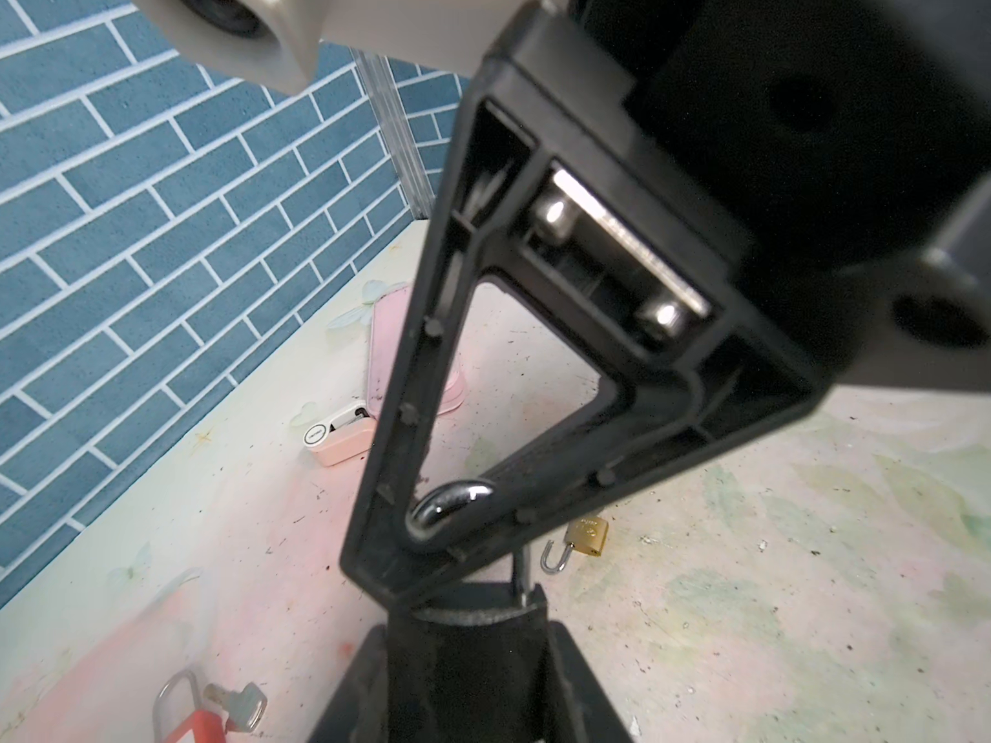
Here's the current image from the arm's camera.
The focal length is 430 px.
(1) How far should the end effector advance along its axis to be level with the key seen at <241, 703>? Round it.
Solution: Approximately 10 cm
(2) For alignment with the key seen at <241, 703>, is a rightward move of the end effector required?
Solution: No
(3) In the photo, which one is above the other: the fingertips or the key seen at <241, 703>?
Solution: The fingertips
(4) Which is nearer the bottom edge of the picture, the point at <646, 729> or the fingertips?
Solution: The point at <646, 729>
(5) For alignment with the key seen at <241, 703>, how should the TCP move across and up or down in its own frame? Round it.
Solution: Left: 14 cm; down: 20 cm
